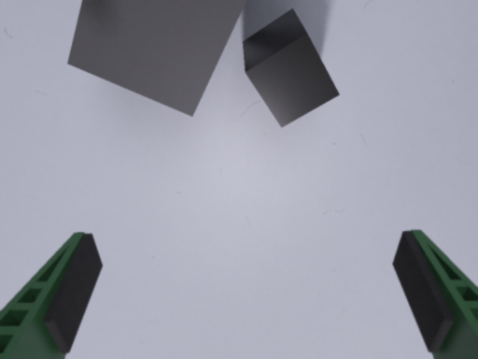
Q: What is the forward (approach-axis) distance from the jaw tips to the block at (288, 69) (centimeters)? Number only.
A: 8.5
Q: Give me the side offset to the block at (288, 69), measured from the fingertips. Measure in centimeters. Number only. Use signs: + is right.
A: 1.9
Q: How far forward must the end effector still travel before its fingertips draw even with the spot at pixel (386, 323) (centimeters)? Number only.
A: 13.3
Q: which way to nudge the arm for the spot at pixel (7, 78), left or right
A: left
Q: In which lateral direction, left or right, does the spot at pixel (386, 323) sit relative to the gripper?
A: right
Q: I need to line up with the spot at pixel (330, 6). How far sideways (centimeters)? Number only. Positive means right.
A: 4.4
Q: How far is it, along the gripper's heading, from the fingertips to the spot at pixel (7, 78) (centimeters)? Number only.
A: 12.7
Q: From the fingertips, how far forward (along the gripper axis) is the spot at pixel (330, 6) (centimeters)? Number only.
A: 13.2
